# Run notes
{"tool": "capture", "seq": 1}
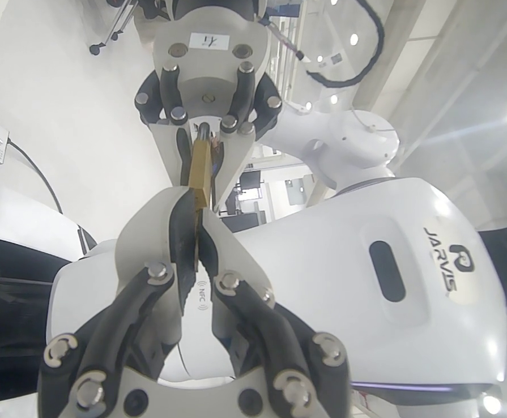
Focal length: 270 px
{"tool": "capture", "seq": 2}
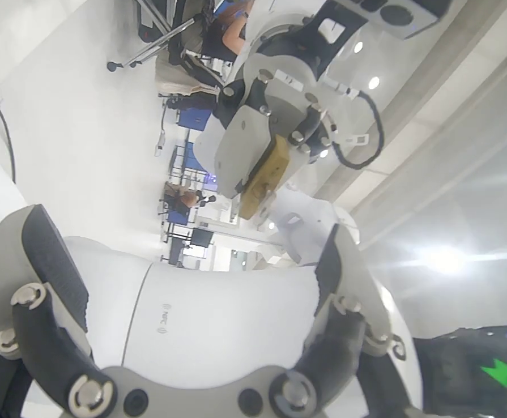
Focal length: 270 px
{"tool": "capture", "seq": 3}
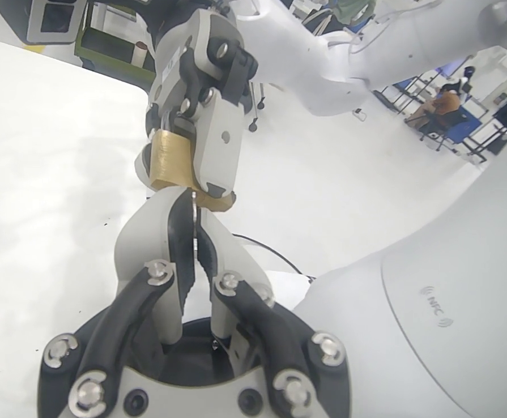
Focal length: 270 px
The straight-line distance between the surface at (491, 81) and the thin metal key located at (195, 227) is six hundred eight centimetres.
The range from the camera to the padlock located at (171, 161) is thirteen centimetres.
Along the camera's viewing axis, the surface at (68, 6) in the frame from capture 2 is twenty-six centimetres out.
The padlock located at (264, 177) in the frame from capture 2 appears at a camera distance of sixteen centimetres.
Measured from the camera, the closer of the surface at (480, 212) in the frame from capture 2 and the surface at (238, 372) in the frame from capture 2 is the surface at (238, 372) in the frame from capture 2.
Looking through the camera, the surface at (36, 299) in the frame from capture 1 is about sixty centimetres away.
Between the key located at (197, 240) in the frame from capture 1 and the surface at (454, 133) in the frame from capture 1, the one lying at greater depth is the surface at (454, 133) in the frame from capture 1.
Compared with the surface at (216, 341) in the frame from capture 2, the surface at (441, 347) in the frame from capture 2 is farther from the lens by fifteen centimetres.
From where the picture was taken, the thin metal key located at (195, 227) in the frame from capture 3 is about twelve centimetres away.
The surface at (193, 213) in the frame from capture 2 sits five hundred ninety-three centimetres from the camera.
